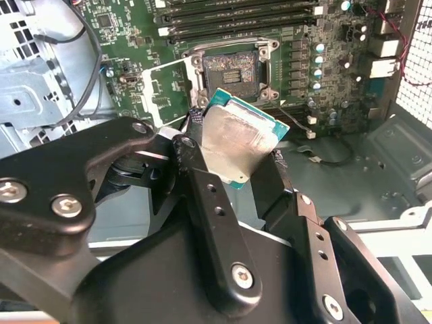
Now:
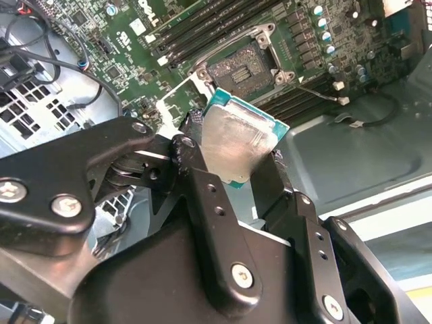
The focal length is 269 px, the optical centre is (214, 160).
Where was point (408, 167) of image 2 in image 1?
[348, 210]
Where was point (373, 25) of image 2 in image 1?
[357, 80]
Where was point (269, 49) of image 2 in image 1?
[266, 64]
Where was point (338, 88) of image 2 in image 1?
[311, 122]
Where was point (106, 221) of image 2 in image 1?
hidden
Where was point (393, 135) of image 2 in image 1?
[343, 179]
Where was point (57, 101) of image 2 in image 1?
[24, 24]
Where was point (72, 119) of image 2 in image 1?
[36, 51]
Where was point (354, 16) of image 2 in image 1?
[345, 66]
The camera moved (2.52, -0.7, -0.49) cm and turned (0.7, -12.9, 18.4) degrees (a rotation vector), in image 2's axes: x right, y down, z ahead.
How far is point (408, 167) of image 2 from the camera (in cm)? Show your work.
Same point in image 1: (348, 210)
Lens distortion: small
Corrected for the turn = (348, 210) rotated by (-0.7, 12.9, -18.4) degrees = (446, 159)
Shift in x = 446 - 408 = 38 px
Pixels from centre = 446 - 214 = 232 px
Depth = (focal length × move right - pixels from centre × move ahead) / shift = (269 × 2.52 - 232 × (-0.49)) / 38 = (677.88 - (-113.68)) / 38 = 791.56 / 38 = 20.8 cm
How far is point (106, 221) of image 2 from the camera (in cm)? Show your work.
Same point in image 1: hidden, so can't triangulate
Depth by eye ≈ 31.8 cm
